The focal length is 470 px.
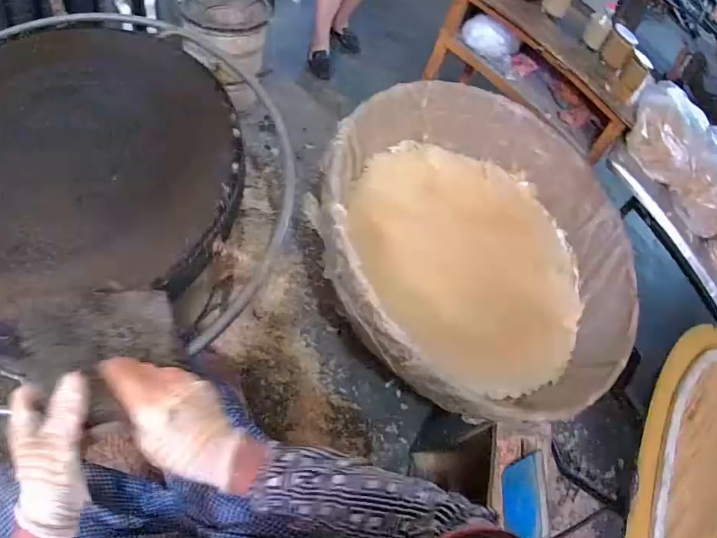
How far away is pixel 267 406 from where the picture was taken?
3.383ft

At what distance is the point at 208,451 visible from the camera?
0.39m

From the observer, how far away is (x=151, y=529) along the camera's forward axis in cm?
47.3

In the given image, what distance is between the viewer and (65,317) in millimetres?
438

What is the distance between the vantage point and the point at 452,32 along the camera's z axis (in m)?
1.11

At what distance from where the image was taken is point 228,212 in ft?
2.06

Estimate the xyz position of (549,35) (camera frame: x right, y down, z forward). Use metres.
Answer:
(0.527, -0.549, 1.012)

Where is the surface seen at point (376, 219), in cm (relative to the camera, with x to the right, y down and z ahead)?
(4.4, -11.4, 110.3)

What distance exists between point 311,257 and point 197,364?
0.41 meters

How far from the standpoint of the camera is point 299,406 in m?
1.05

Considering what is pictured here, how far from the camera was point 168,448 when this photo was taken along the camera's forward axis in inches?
14.63

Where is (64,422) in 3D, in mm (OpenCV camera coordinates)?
(-221, 128, 301)

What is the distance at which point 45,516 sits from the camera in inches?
10.36
